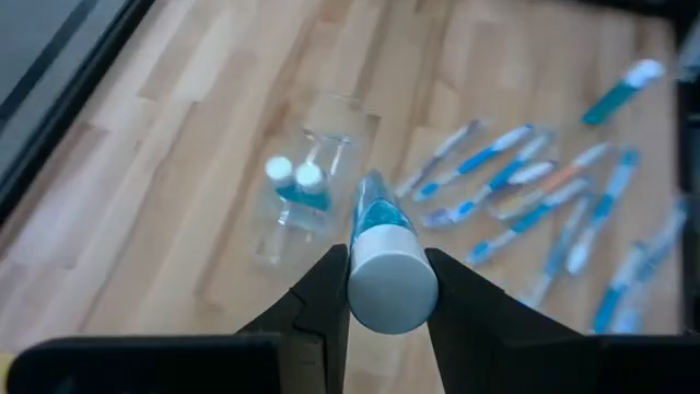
> I want to know how far the small blue tube located at 382,243 is from the camera. Use centimeters.
8.6 centimeters
> What's farther from the viewpoint: the point at 73,148 or the point at 552,76?
The point at 552,76
> Is it the case that the point at 462,157 lies farther from the camera than the point at 509,46?
No
